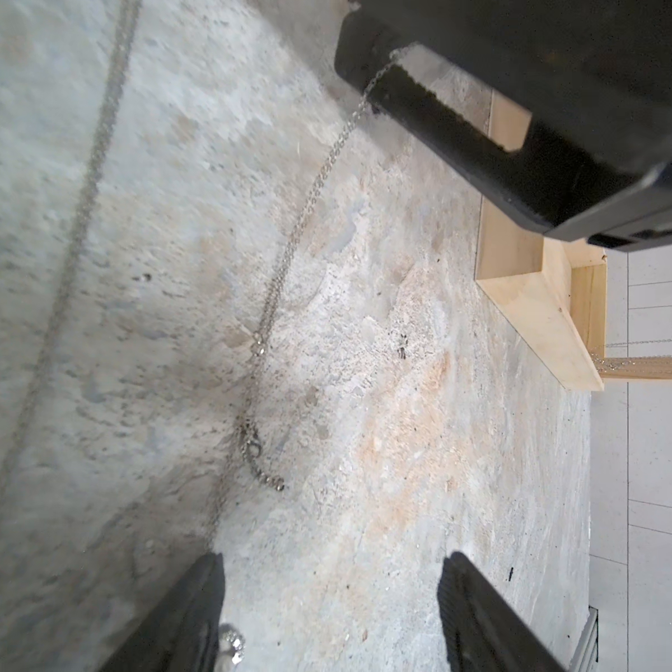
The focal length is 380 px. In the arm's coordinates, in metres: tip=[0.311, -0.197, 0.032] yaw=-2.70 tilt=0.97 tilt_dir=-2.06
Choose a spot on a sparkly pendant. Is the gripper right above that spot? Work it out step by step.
Sparkly pendant: pixel (232, 643)
Spot straight below the gripper: (267, 537)
Offset right in the image ≈ -0.012 m
Offset up in the image ≈ -0.022 m
Image right, in the arm's axes = (cos(yaw), sin(yaw)) = (cos(-2.70), sin(-2.70)) = (-0.904, -0.427)
Image up, in the arm's axes = (-sin(yaw), cos(yaw)) = (0.427, -0.904)
Move = offset right * image right + offset up * image up = -0.012 * (-0.904, -0.427) + (-0.022) * (0.427, -0.904) = (0.001, 0.025) m
Target = tip + move = (0.311, -0.197) + (0.001, 0.025) = (0.312, -0.172) m
Distance to move = sqrt(0.001^2 + 0.025^2) = 0.025 m
Lined up (within 0.02 m)? 0.025 >= 0.02, so no
